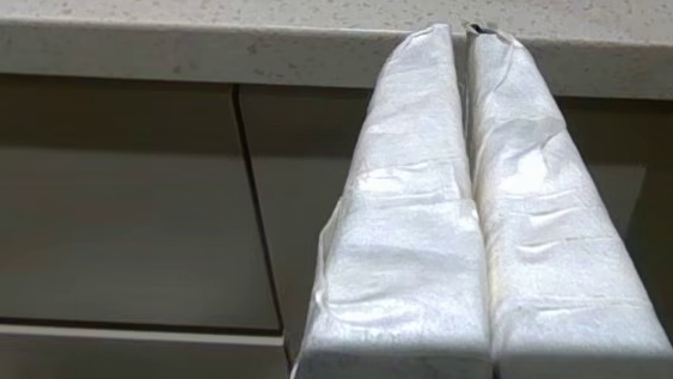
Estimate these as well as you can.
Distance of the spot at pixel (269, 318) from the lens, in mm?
About 631 mm.
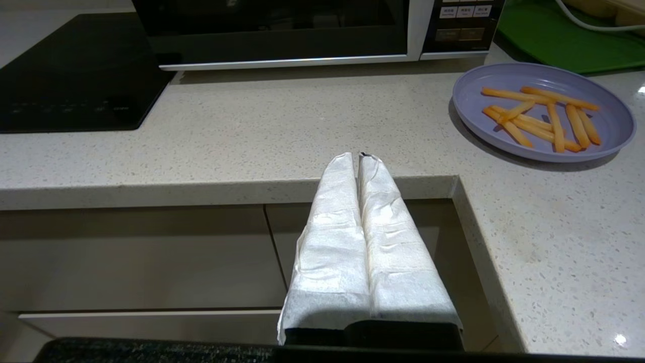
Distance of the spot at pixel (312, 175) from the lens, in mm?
About 344 mm.
